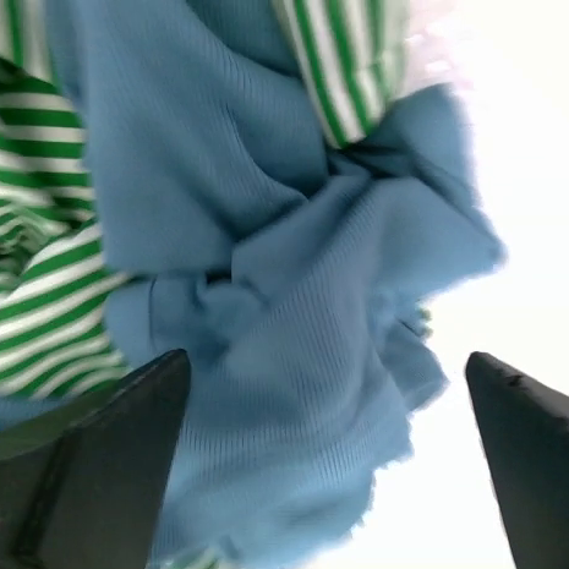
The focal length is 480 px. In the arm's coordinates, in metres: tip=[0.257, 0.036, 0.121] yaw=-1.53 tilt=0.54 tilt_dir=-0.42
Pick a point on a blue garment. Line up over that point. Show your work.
Blue garment: at (300, 306)
Spot straight below the gripper: (330, 356)
Error right in the image ≈ -0.008 m
Error up in the image ≈ 0.015 m
Image right, in the arm's axes = (cos(yaw), sin(yaw)) = (cos(-1.53), sin(-1.53)) = (0.041, -0.999)
Image up, in the arm's axes = (-sin(yaw), cos(yaw)) = (0.999, 0.041)
Move = error right × image right + error up × image up = -0.008 × (0.041, -0.999) + 0.015 × (0.999, 0.041) = (0.015, 0.009) m
New position = tip + move = (0.257, 0.036) + (0.015, 0.009) = (0.272, 0.045) m
Distance to move = √(0.015² + 0.009²) = 0.017 m
Lined up before the move (within 0.02 m)? 0.017 < 0.02, so yes
